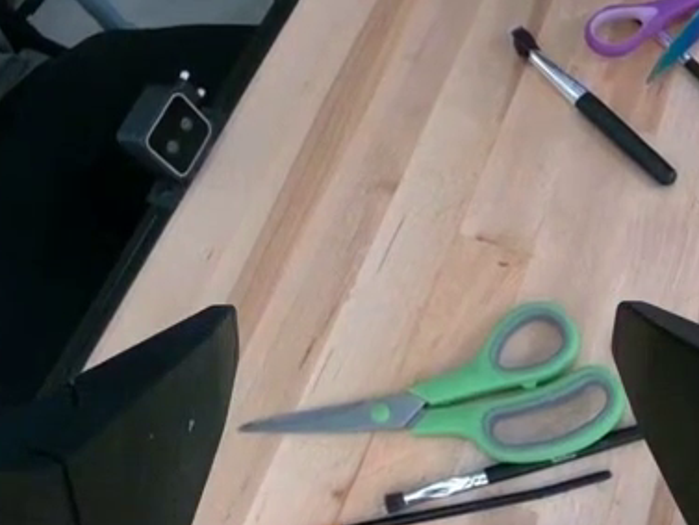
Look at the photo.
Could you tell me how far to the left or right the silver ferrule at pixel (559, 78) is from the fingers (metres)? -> 0.093 metres right.
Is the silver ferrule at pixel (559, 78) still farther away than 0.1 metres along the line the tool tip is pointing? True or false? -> True.
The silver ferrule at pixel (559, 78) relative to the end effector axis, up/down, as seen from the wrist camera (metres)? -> 0.015 metres up.
